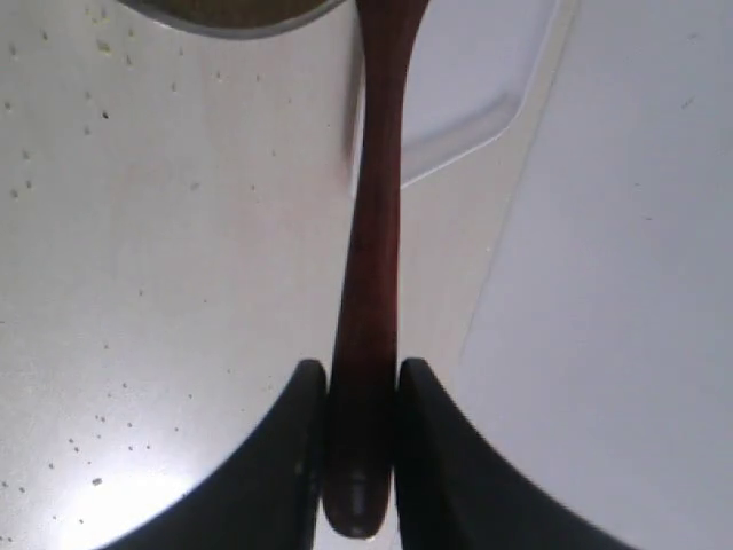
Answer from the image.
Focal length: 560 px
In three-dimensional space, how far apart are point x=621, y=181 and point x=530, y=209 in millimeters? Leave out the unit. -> 104
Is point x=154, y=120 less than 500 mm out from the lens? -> yep
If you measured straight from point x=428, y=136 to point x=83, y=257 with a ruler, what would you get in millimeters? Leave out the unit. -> 236
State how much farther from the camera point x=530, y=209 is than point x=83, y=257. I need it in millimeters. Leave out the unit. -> 345
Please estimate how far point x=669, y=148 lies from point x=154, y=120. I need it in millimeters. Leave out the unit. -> 392
